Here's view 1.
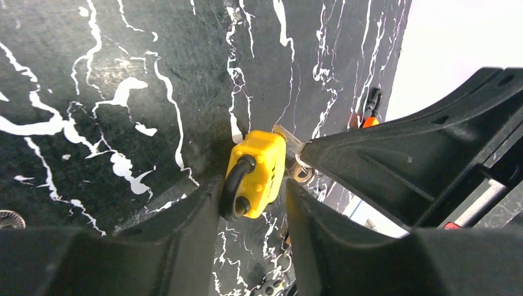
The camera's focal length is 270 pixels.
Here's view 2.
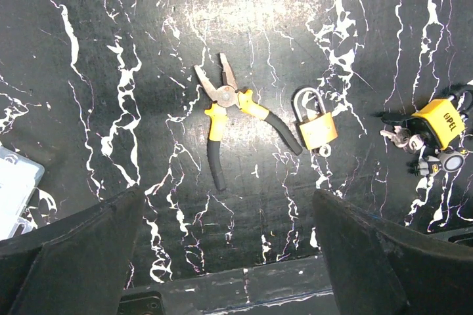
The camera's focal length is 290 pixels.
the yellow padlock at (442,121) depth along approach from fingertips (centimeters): 14.4
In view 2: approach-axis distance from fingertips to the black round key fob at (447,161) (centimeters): 12.9
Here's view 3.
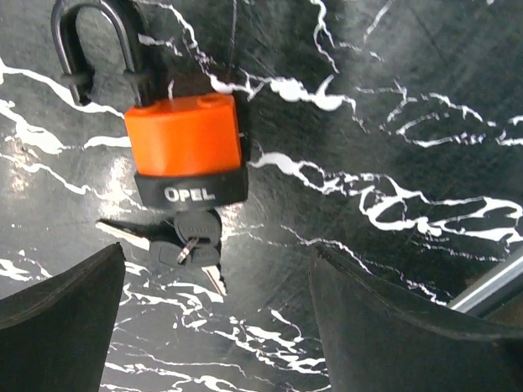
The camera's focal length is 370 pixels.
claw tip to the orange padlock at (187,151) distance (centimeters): 4.0
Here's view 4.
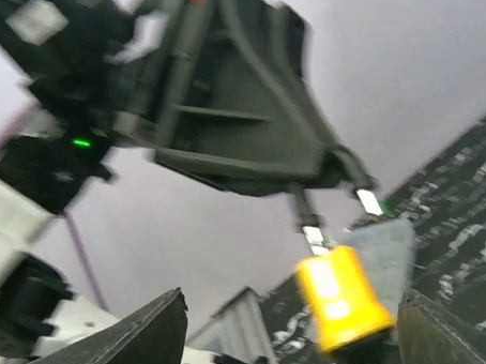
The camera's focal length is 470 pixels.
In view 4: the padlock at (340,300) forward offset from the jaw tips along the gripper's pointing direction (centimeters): 0.7
